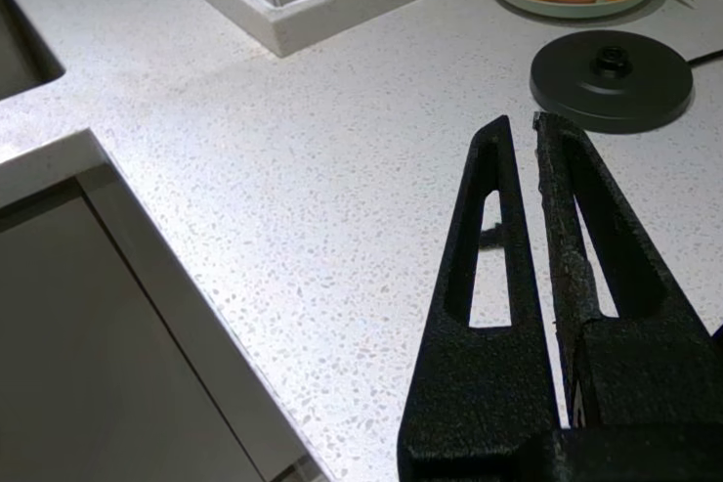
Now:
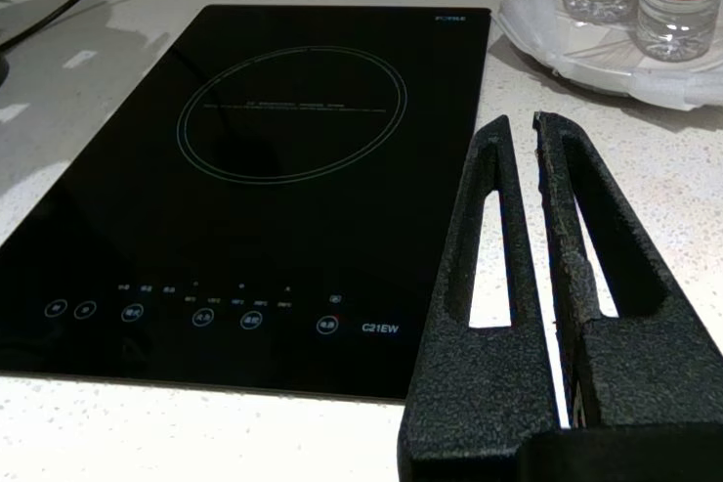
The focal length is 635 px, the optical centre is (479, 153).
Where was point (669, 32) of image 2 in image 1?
out of view
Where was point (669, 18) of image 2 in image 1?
out of view
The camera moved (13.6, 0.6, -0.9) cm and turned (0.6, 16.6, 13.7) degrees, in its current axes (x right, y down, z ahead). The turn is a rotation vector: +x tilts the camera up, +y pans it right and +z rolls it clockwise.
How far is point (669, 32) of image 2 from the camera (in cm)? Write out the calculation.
Match in image 1: out of view, so can't triangulate
Depth ≈ 50.4 cm
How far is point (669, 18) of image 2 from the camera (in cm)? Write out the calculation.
Match in image 1: out of view, so can't triangulate
Depth ≈ 49.3 cm
